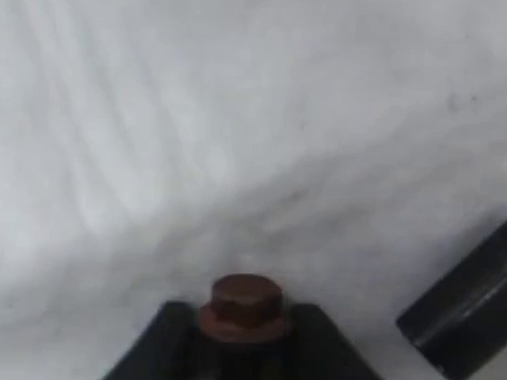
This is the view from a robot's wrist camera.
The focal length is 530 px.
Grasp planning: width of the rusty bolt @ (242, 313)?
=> About 1.7 cm across.
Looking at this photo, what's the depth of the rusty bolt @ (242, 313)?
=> I'd say 10.6 cm.
